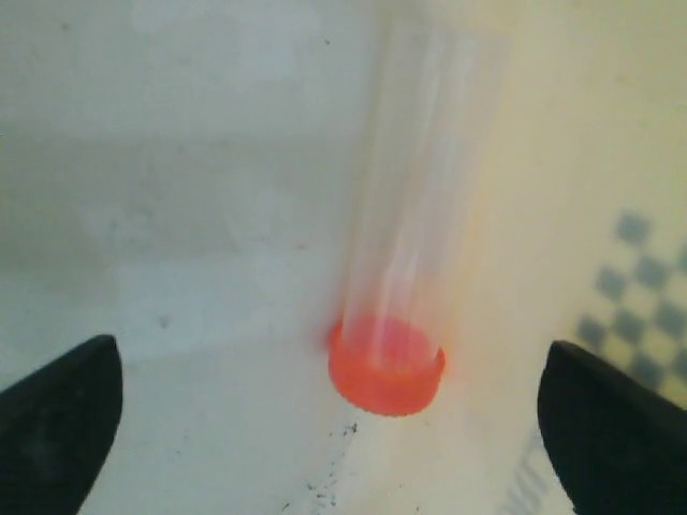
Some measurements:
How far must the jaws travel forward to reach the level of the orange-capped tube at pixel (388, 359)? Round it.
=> ~3 centimeters
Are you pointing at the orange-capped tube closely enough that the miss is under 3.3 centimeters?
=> yes
